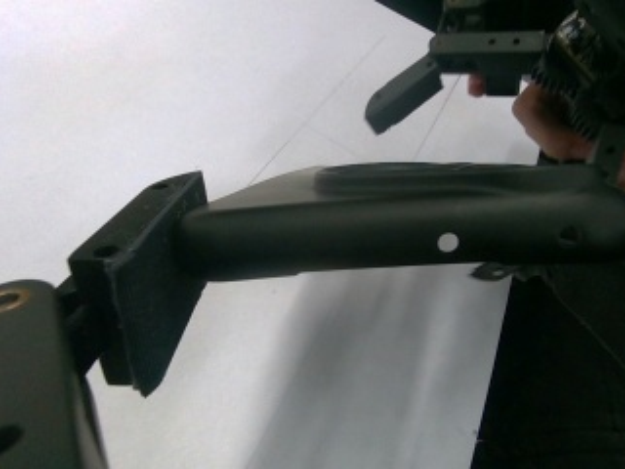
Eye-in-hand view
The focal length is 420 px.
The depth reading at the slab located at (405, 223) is 3 inches.
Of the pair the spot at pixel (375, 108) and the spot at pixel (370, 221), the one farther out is the spot at pixel (375, 108).
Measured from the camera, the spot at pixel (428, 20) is 20 inches away.
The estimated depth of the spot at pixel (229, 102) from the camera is 13 inches.
